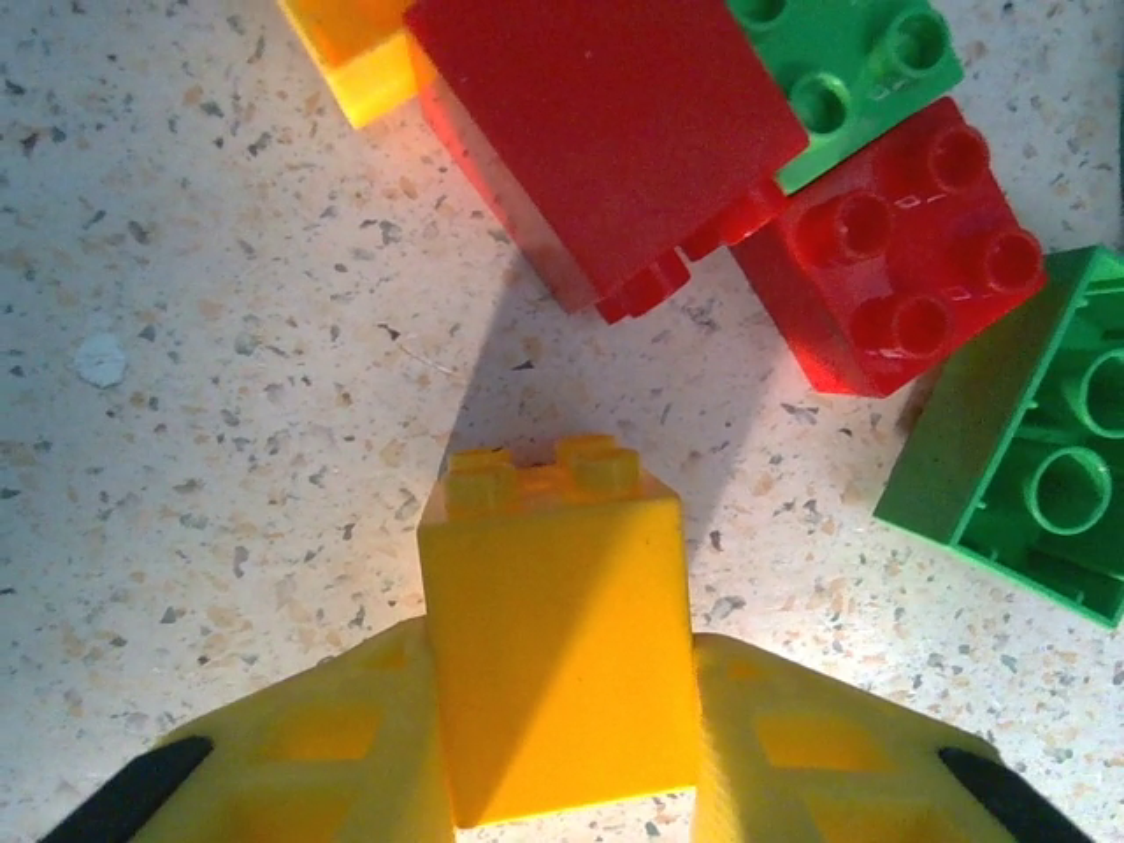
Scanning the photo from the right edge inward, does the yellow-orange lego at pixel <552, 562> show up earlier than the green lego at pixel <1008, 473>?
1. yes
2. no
2.
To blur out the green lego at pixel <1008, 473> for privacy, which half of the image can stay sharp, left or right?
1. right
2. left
2.
